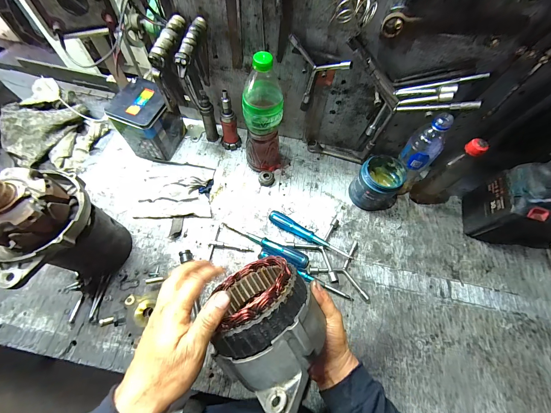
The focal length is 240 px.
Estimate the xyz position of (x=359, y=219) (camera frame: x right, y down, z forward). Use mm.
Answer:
(195, 32, 562)

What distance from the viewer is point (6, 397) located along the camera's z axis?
107.9 cm

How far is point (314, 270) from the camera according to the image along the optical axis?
1.622 feet

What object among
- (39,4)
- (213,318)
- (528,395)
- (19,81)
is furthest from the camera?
(19,81)

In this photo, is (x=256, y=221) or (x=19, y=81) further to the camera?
(x=19, y=81)

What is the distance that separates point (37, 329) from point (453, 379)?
2.473ft

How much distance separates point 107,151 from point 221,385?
1.939 ft

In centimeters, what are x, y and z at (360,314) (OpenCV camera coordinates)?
(16.7, 21.3, 47.2)

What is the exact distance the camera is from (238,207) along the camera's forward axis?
55.9cm

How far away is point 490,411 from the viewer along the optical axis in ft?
1.369

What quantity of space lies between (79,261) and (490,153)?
828mm

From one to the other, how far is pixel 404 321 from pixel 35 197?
634 millimetres

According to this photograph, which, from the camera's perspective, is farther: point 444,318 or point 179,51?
point 444,318

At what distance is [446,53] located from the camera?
0.397 metres

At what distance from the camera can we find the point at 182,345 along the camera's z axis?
0.766ft

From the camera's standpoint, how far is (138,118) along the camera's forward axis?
497 millimetres

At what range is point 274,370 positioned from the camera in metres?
0.258

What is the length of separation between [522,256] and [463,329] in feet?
0.800

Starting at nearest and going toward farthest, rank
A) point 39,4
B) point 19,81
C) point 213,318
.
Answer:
point 213,318 → point 39,4 → point 19,81

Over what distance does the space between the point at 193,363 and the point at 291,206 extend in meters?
0.383

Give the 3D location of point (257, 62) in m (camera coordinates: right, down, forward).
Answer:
(-0.029, -0.227, 0.378)

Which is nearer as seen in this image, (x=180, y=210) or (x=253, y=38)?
(x=253, y=38)

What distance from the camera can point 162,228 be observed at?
1.726 feet
